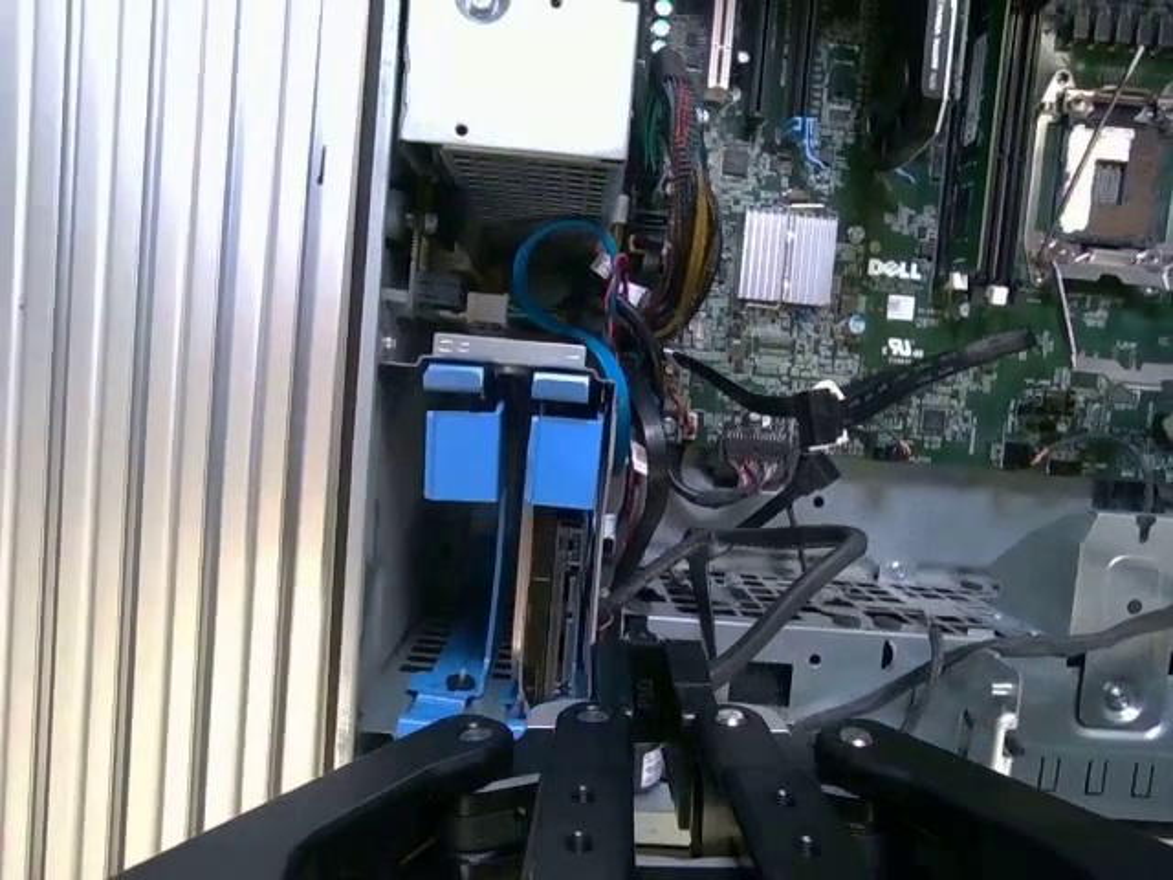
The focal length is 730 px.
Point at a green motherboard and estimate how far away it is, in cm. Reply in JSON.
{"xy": [862, 186], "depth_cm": 34.2}
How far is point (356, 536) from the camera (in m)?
0.199
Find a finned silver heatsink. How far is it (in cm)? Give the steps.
Location: (787, 255)
Endpoints: (783, 303), (793, 210)
Span in pixels = √((793 − 783)² + (303 − 210)²) = 94 px
Physical span ≈ 4.3 cm
Depth = focal length × physical span ÷ span in pixels = 730 × 4.3 ÷ 94 = 33.4 cm
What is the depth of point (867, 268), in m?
0.345
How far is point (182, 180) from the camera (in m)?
0.349
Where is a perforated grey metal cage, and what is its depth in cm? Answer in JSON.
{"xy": [842, 596], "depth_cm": 32.7}
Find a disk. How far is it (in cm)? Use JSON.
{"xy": [561, 459], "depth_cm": 21.1}
